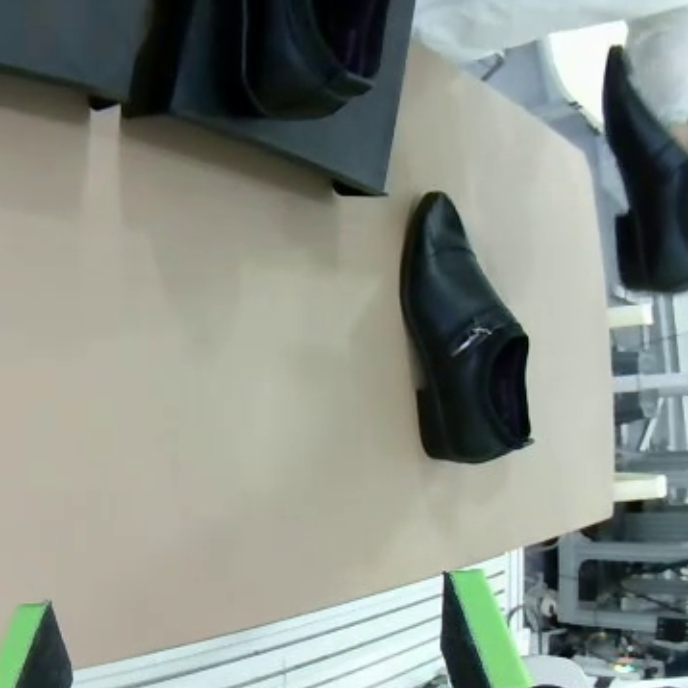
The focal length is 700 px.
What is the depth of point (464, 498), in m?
0.719
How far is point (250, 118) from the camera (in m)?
0.458
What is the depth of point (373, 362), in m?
0.628
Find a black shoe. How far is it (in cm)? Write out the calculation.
Pixel: (467, 341)
Edges: (409, 334), (514, 319)
Span in the image = √((514 - 409)² + (334 - 319)²) = 106 px
Actual span ≈ 10.2 cm
Distance from the camera = focal length × actual span / span in the image = 700 × 10.2 / 106 = 67.4 cm
